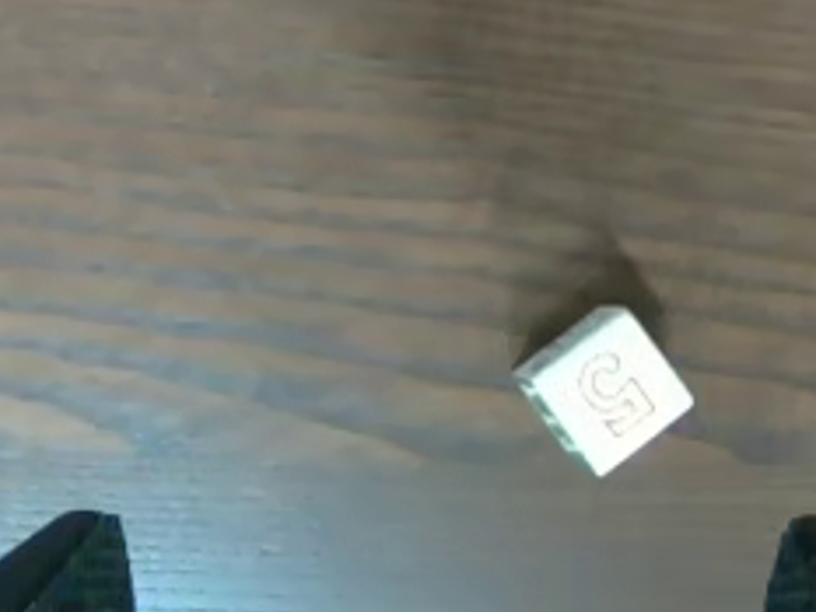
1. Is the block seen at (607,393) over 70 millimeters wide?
no
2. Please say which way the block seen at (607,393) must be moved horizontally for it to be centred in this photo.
left
